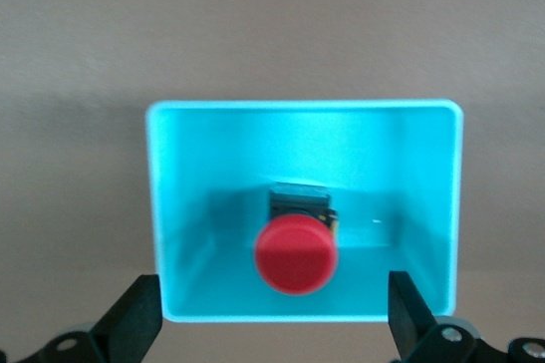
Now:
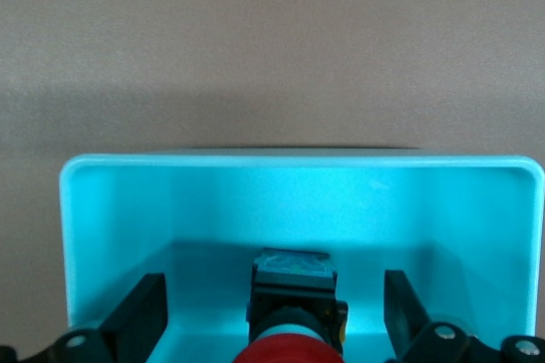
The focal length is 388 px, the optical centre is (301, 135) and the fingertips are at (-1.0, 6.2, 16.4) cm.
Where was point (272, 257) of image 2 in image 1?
[283, 187]
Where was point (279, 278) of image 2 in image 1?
[287, 197]
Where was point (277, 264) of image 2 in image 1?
[286, 190]
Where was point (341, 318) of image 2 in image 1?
[331, 220]
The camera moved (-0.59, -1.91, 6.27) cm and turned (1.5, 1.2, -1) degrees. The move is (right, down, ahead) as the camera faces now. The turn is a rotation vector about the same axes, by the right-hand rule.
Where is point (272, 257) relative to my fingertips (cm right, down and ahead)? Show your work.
Same point in image 1: (283, 187)
Lens distortion: small
Without the rotation = (283, 187) rotated by (-1.5, -1.2, 1) degrees = (274, 197)
Parallax in y = 197 - 257 = -60 px
Pixels from centre = 197 - 135 = 62 px
Depth = (focal length * move down - pixels from centre * move ahead) / parallax = (388 * (-1.91) - 62 * 6.27) / (-60) = (-741.08 - 388.74) / (-60) = -1129.82 / (-60) = 18.8 cm
Right of the camera = (x - centre x) * depth / focal length = (272 - 301) * 18.8 / 388 = -1.4 cm
Down from the camera = (y - centre y) * depth / focal length = (257 - 135) * 18.8 / 388 = 5.9 cm
From the fingertips = (right, down, depth) - fingertips = (-1.4, 5.9, 18.8) - (-1.0, 6.2, 16.4) = (-0.4, -0.3, 2.4) cm
Would closing now pinch that exact spot? no
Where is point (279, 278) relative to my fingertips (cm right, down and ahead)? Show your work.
Same point in image 1: (287, 197)
Lens distortion: small
Without the rotation = (287, 197) rotated by (-1.5, -1.2, 1) degrees = (278, 207)
Parallax in y = 207 - 278 = -71 px
Pixels from centre = 207 - 135 = 72 px
Depth = (focal length * move down - pixels from centre * move ahead) / parallax = (388 * (-1.91) - 72 * 6.27) / (-71) = (-741.08 - 451.44) / (-71) = -1192.52 / (-71) = 16.8 cm
Right of the camera = (x - centre x) * depth / focal length = (279 - 301) * 16.8 / 388 = -1.0 cm
Down from the camera = (y - centre y) * depth / focal length = (278 - 135) * 16.8 / 388 = 6.2 cm
From the fingertips = (right, down, depth) - fingertips = (-1.0, 6.2, 16.8) - (-1.0, 6.2, 16.4) = (0.0, 0.0, 0.4) cm
Would closing now pinch that exact spot? yes
